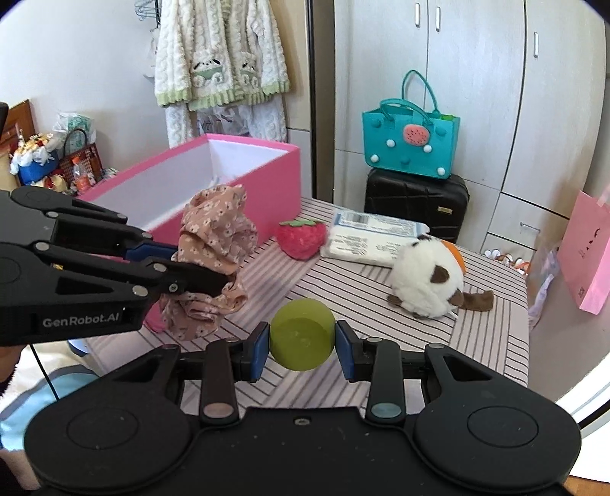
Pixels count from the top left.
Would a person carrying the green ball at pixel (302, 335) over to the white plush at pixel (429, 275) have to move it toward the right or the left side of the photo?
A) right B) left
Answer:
A) right
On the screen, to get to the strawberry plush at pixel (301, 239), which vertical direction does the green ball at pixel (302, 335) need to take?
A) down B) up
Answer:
B) up
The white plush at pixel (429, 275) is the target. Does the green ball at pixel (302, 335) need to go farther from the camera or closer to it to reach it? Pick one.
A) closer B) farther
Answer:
B) farther
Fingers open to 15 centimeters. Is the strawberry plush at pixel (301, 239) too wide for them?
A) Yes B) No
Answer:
B) No
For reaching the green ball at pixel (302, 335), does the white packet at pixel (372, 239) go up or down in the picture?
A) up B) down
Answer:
B) down
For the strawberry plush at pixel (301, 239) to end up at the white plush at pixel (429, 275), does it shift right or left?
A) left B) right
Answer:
B) right
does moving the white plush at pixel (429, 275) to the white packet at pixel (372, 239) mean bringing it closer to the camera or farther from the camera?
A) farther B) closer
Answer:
A) farther
